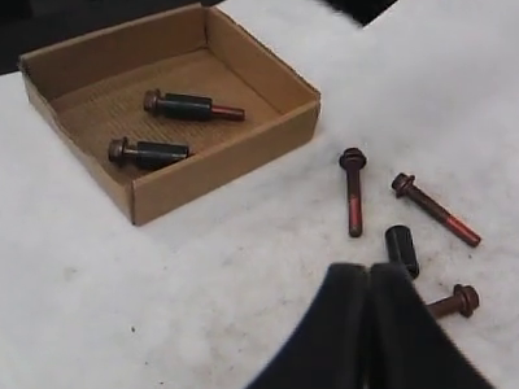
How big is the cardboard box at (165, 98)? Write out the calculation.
Physical size ≈ 16.8 cm
Edges: (68, 147), (266, 49)
Size in pixels = √((266 − 68)² + (147 − 49)²) = 221 px
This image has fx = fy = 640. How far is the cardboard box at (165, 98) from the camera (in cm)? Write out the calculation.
Distance = focal length × physical size / size in pixels = 640 × 16.8 / 221 = 48.7 cm
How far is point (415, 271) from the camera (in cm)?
40.9
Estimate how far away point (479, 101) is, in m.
0.577
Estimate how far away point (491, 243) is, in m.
0.451
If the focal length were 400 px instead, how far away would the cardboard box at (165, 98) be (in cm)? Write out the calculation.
Distance = focal length × physical size / size in pixels = 400 × 16.8 / 221 = 30.4 cm
